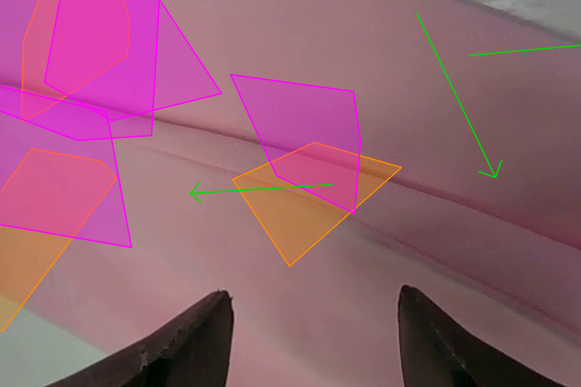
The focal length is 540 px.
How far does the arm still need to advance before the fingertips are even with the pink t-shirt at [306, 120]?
5.8 centimeters
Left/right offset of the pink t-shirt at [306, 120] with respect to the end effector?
left by 0.3 centimeters
